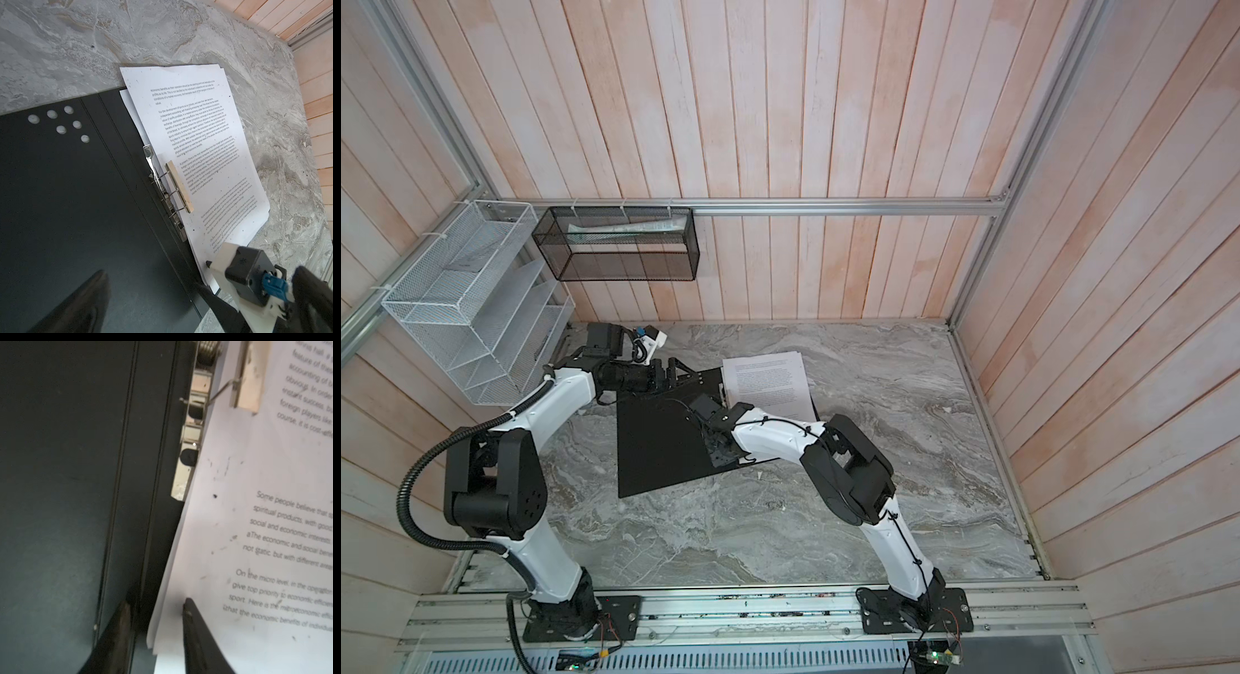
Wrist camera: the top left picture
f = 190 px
> Judging from the image, how far is point 249,36 from the clip @ 167,185 (m)? A rough figure will do. Just the number.
0.42
> From where this photo was taken, how far away is the clip @ 167,185 (m)? A rough figure will do. Just the number.
0.26
> Point 118,254 is how far from the camera (m)? A rough figure will do. Just the number.
0.21
> How far away from the viewer does point 52,196 sit (m)? A rough figure will do. Just the number.
0.19
